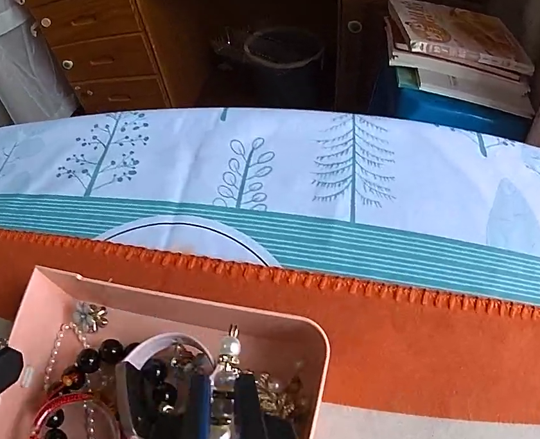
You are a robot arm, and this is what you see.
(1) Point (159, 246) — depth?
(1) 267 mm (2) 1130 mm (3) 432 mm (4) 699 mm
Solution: 1
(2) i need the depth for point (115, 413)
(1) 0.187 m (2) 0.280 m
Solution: 1
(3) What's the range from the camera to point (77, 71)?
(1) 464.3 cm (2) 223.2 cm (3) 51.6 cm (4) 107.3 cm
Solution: 4
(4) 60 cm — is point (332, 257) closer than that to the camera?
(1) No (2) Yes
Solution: 2
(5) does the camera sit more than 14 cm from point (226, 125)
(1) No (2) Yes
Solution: 2
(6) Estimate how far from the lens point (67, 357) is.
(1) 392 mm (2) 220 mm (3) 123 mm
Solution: 2
